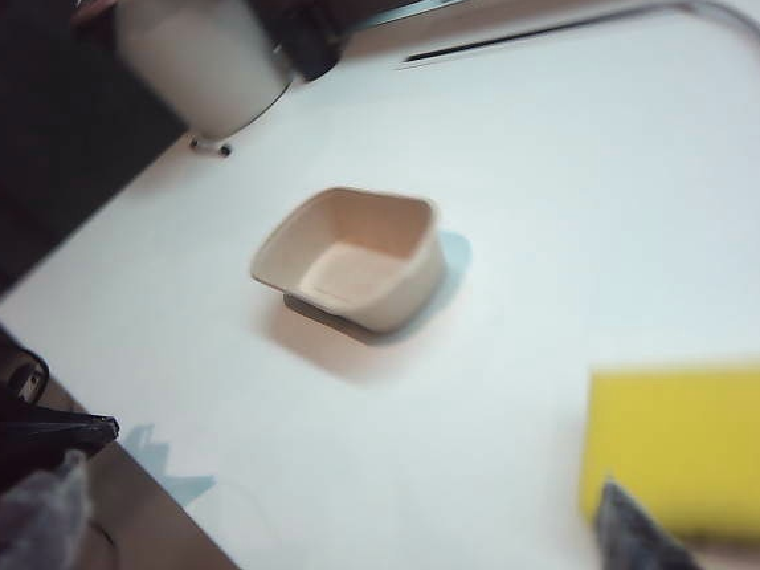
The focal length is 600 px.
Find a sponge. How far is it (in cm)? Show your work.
Pixel: (706, 443)
Edges: (695, 367), (695, 534)
Size in pixels = 534 - 367 = 167 px
True size ~ 6.7 cm
Distance = focal length * true size / size in pixels = 600 * 6.7 / 167 = 24.1 cm
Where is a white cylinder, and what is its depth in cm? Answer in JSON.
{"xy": [204, 53], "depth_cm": 90.0}
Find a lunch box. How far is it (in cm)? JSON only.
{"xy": [415, 212], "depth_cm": 46.7}
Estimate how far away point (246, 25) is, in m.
0.934
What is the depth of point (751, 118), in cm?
38.8
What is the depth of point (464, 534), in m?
0.303
